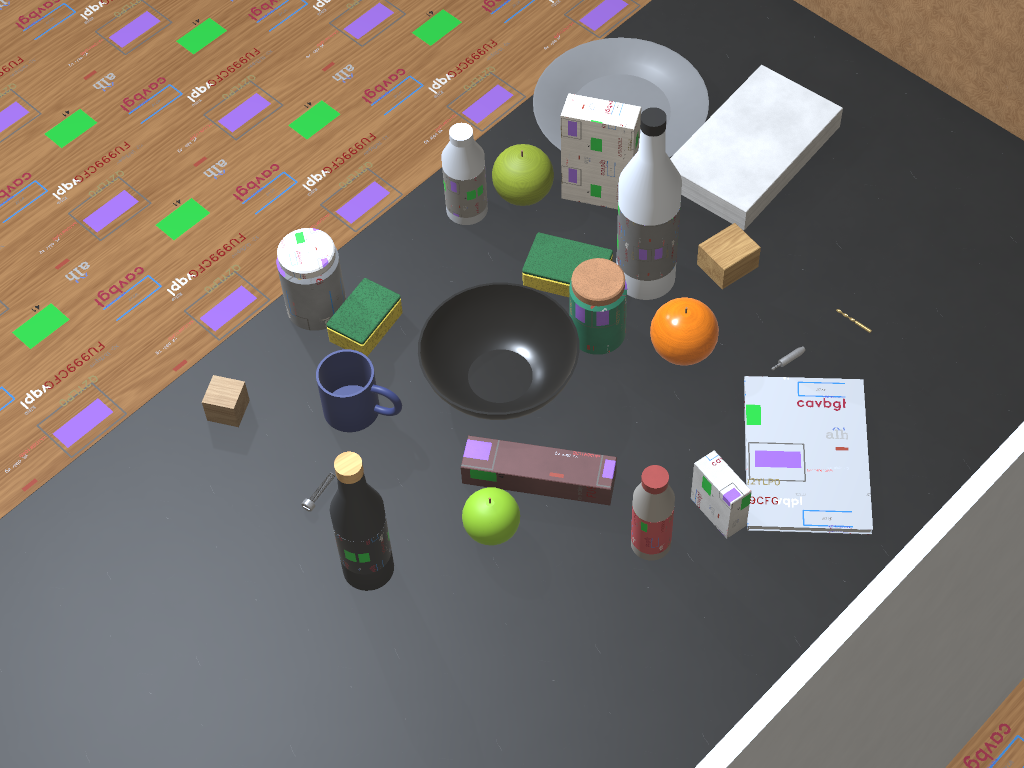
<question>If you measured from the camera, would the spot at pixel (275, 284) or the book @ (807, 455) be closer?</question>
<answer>I'd say the book @ (807, 455).</answer>
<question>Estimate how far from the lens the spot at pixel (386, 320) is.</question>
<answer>2.32 m.</answer>
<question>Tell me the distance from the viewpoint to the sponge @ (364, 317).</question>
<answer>Somewhere near 2.31 m.</answer>
